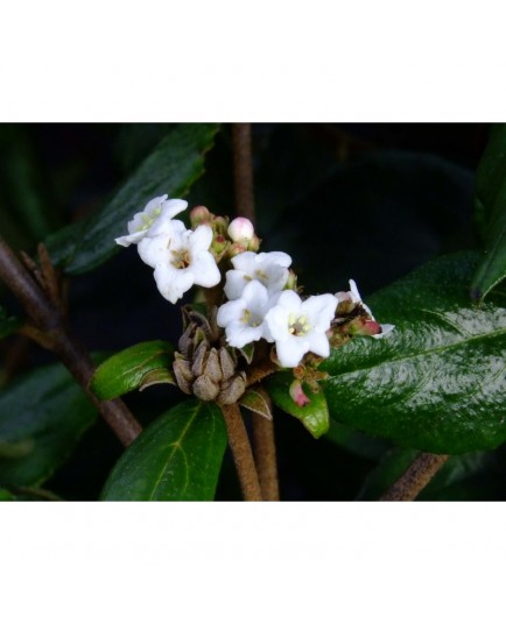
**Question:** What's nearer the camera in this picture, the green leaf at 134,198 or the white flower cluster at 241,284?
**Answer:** Comparing the green leaf at 134,198 and the white flower cluster at 241,284, the smaller distance from the camera belongs to the white flower cluster.

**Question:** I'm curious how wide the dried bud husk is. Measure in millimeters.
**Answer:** Edge to edge, the dried bud husk spans 12 mm.

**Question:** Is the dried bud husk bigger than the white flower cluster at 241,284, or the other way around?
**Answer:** Comparing the dried bud husk and the white flower cluster at 241,284, the one that measures more along its longest axis is the white flower cluster.

